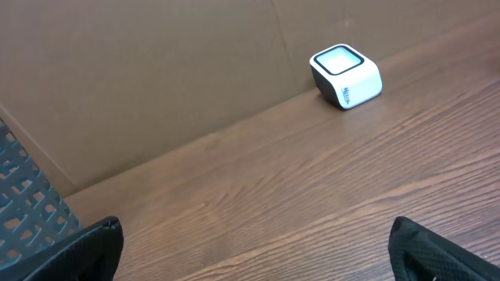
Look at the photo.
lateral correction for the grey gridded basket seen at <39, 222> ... Left.
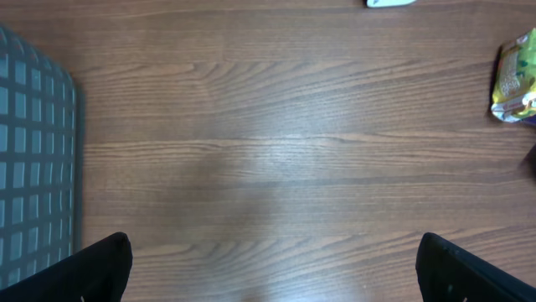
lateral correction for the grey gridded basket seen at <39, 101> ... Left.
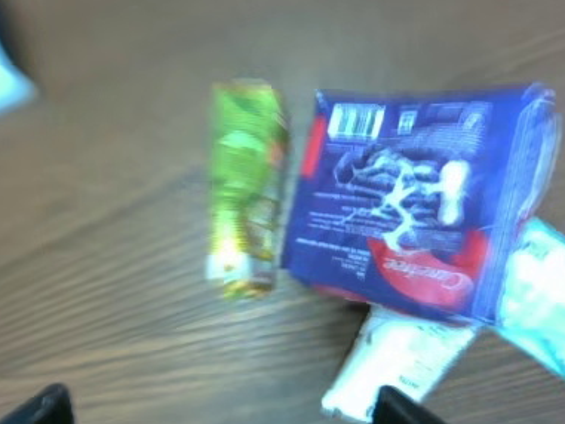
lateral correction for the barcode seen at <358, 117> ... Right.
